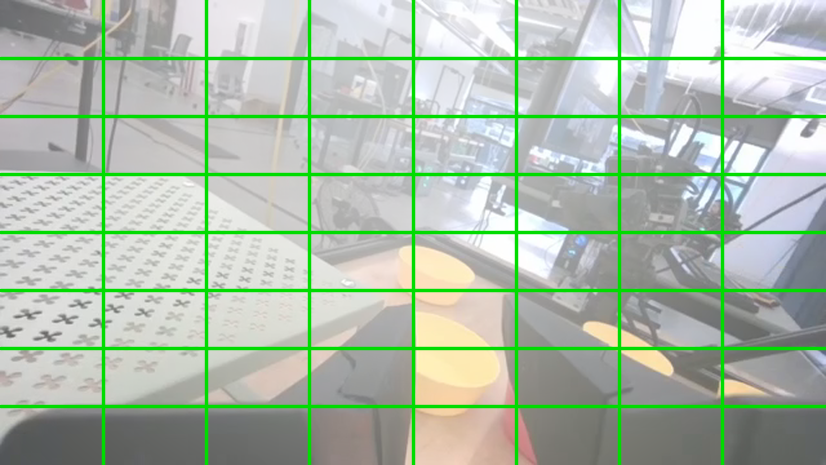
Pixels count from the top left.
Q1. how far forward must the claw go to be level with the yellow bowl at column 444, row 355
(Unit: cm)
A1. 27.6 cm along the approach axis.

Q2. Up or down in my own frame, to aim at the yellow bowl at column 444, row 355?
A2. Nudge it down.

